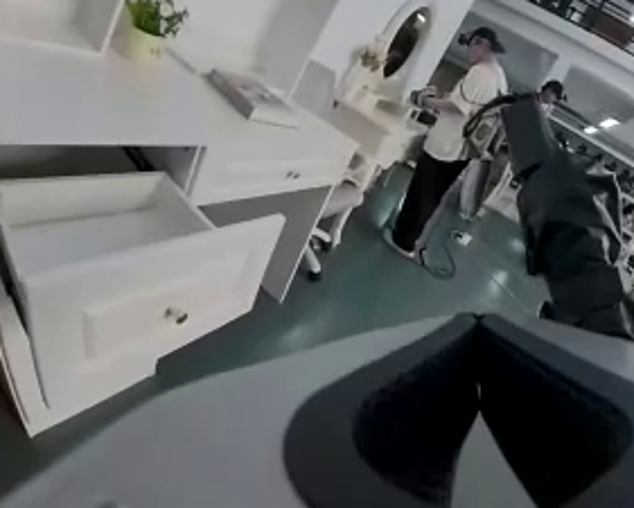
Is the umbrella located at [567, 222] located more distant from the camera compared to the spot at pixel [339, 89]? Nope
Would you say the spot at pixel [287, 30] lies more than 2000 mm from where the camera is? Nope
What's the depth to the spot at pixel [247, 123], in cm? 89 cm
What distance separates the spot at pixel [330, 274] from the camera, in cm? 196 cm
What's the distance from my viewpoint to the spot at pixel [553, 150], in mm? 161 mm
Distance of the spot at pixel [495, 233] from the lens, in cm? 346 cm
